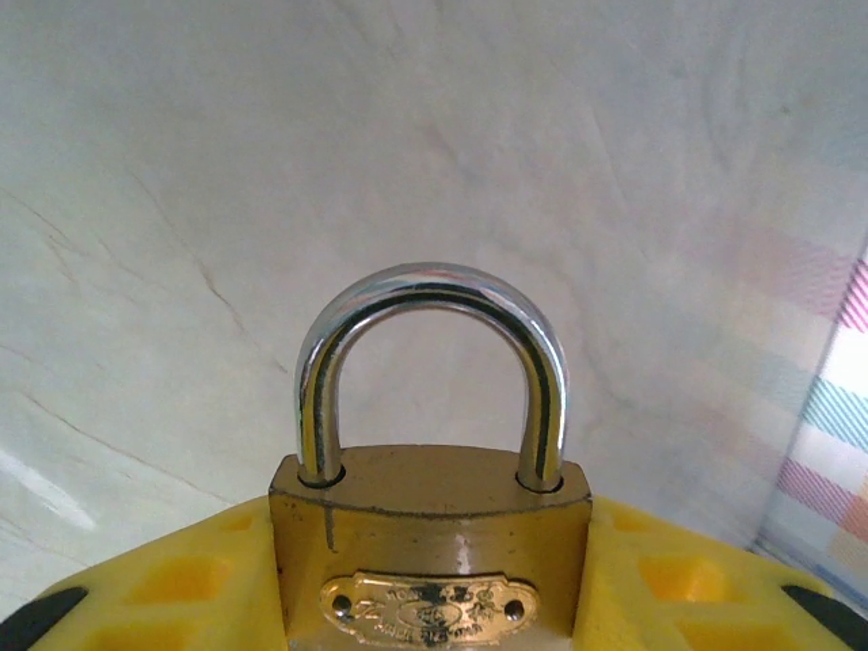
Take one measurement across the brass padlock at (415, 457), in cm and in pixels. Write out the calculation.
Physical span ≈ 4.3 cm
Opposite edges: (286, 458), (561, 456)
Span in pixels = sqrt((561 - 286)^2 + (458 - 456)^2) = 275 px
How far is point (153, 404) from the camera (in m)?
0.156
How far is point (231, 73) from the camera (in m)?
0.129
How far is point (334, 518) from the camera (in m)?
0.074
